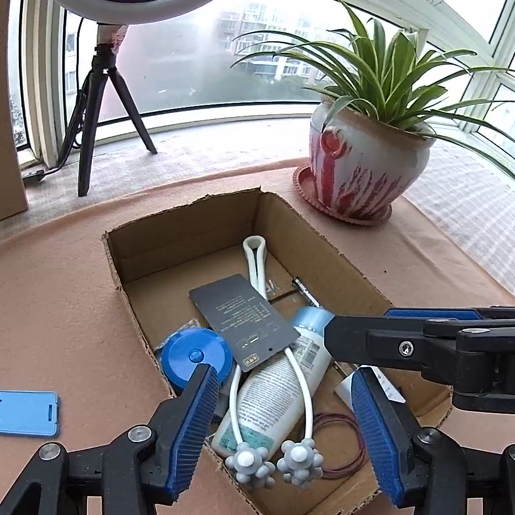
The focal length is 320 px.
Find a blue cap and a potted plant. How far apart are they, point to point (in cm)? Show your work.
Blue cap: pixel (191, 346), depth ~ 21.4 cm
Potted plant: pixel (371, 139), depth ~ 31.3 cm
Gap in the image plane ~ 25.5 cm
Depth gap = 31.3 - 21.4 = 9.9 cm
Straight-line distance = sqrt(gap in the image plane**2 + depth gap**2) = sqrt(25.5**2 + 9.9**2) = 27.4 cm
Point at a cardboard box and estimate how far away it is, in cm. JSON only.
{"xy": [171, 252], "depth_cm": 28.6}
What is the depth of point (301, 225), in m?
0.295
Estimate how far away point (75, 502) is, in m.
0.057
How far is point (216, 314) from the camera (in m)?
0.254
